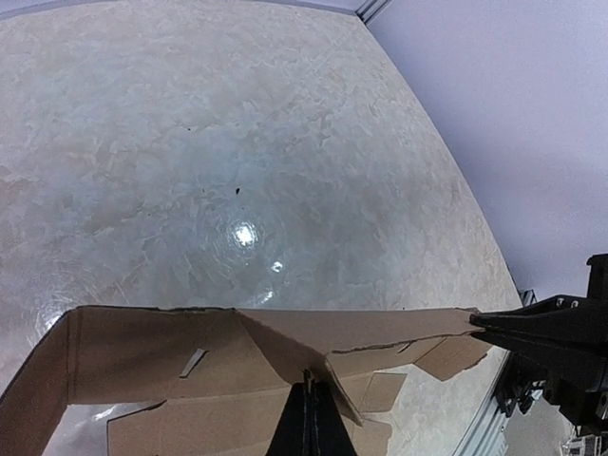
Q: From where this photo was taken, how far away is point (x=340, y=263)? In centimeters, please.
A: The depth is 34.5 cm.
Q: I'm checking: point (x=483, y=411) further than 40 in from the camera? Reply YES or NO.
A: NO
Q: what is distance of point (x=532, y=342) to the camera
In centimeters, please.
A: Around 13.6 cm.
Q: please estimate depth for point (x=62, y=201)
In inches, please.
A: Somewhere near 8.4 in.
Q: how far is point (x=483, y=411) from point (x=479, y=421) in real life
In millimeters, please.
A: About 18 mm apart.
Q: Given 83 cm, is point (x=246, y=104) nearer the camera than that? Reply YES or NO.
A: YES
